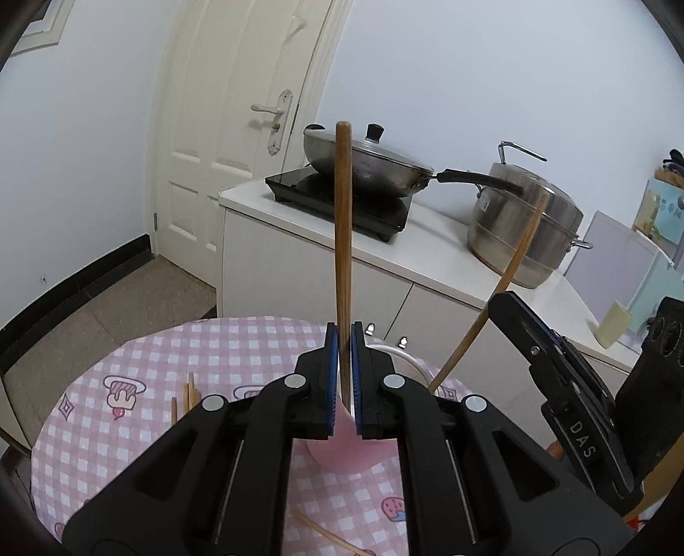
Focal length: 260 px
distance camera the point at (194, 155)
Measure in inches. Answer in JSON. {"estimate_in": 39.7}
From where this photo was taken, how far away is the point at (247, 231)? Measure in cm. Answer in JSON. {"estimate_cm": 47.8}
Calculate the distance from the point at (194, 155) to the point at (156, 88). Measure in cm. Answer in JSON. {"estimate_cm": 51.7}
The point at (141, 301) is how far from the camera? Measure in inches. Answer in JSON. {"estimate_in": 41.5}
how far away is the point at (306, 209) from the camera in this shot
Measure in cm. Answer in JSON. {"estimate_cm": 51.2}
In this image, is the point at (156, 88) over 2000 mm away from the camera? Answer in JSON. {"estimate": false}
